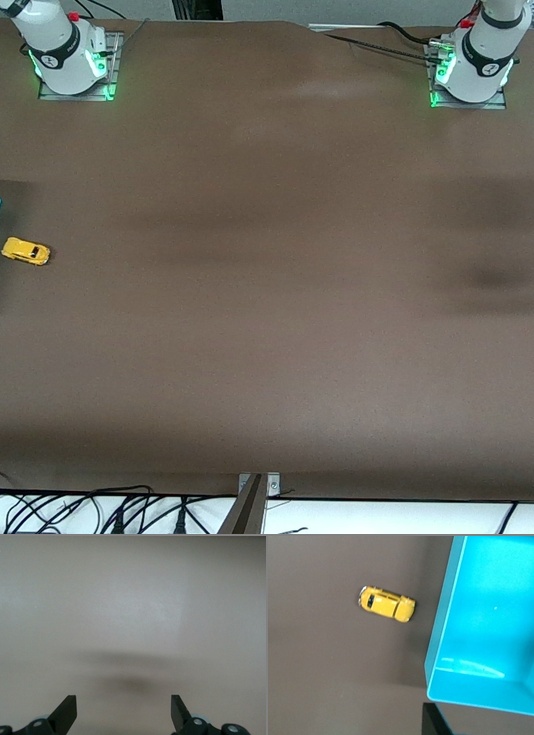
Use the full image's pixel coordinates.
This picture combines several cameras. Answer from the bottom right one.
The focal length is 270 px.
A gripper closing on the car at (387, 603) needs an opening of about 4.5 centimeters.
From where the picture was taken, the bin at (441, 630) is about 41.0 centimeters away.
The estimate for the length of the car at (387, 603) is 10.7 centimeters.
